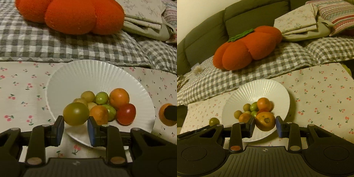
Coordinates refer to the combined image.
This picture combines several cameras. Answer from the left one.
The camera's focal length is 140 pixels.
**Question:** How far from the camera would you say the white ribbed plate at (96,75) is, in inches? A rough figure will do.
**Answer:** 13 in

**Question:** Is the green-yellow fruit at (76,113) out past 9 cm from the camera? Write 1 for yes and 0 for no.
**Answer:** 1

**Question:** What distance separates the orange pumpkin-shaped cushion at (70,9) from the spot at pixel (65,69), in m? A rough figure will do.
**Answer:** 0.15 m

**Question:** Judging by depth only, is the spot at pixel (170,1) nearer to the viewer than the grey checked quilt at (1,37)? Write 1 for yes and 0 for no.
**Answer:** 0

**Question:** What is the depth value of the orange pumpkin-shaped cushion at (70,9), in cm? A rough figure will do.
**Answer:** 31 cm

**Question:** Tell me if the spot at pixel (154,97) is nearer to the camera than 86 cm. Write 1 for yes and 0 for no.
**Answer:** 1

